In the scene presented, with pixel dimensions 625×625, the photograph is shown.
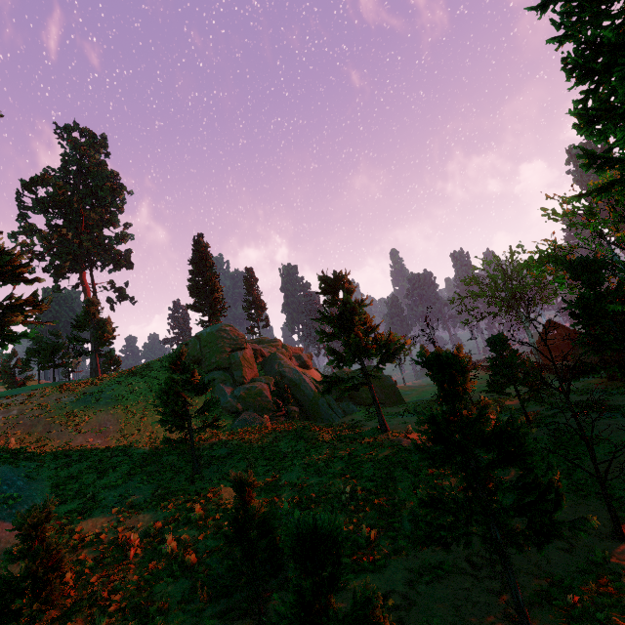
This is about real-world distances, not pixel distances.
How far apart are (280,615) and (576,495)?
45.1 ft

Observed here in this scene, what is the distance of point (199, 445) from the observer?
61.7 feet

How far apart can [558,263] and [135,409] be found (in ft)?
105

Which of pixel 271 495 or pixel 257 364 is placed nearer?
pixel 271 495

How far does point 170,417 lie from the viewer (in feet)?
46.6

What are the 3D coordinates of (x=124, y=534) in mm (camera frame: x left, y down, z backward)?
(6777, 8009, -11266)

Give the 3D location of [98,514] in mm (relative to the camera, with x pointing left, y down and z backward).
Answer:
(8322, 7829, -12133)

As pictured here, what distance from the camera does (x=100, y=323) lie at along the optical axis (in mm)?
33188

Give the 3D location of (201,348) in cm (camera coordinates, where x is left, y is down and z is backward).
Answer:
(1119, 360, -3156)

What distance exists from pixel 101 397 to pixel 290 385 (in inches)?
654

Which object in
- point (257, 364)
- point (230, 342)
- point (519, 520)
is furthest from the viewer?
point (257, 364)

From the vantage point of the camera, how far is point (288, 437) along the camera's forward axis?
1972cm

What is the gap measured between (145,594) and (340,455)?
10.1 m

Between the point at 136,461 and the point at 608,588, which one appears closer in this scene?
the point at 608,588

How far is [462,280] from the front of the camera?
44.0 m

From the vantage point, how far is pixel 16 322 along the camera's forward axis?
17.2 meters

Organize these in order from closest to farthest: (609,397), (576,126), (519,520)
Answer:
(519,520) < (576,126) < (609,397)

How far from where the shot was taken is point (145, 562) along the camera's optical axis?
1005 centimetres

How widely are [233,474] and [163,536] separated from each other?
5.92 metres

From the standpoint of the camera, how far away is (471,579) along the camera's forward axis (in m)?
8.54

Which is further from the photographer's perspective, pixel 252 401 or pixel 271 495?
pixel 252 401

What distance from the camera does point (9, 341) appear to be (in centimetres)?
1603

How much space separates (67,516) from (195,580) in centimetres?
627
